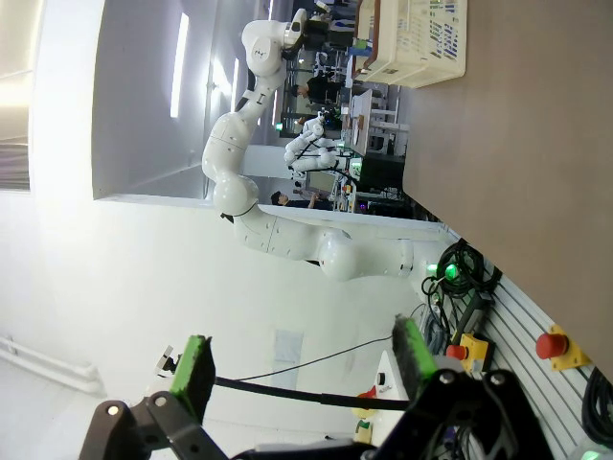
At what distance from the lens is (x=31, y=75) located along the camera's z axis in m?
1.59

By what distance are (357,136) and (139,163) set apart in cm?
167.0

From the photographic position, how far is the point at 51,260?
196.6 centimetres

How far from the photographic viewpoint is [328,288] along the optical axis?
202.8 centimetres

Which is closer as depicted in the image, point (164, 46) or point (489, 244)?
point (489, 244)

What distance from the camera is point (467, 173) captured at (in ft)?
2.04

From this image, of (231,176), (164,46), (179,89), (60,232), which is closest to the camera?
(231,176)

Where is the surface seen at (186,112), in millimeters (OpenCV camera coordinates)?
(-1179, -1215, 3081)

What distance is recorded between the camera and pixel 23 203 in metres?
1.84

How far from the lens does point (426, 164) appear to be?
2.848 ft

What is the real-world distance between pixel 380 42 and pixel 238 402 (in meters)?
2.45

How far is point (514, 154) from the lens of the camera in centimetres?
45.6

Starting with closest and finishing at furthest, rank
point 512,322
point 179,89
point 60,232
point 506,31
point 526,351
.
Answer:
point 506,31 < point 526,351 < point 512,322 < point 60,232 < point 179,89

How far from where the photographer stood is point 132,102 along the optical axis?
2119 mm

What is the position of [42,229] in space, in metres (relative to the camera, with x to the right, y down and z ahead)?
(-1.845, -0.048, 1.897)

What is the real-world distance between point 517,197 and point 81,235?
2.31m

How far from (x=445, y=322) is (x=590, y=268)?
0.63m

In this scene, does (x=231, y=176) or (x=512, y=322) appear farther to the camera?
(x=231, y=176)

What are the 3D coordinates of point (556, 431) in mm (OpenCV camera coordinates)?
(417, 325, 390)

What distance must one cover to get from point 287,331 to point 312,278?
404 mm

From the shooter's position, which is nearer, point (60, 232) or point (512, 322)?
point (512, 322)

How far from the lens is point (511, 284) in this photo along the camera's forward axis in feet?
2.13

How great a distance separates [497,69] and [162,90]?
270.5cm
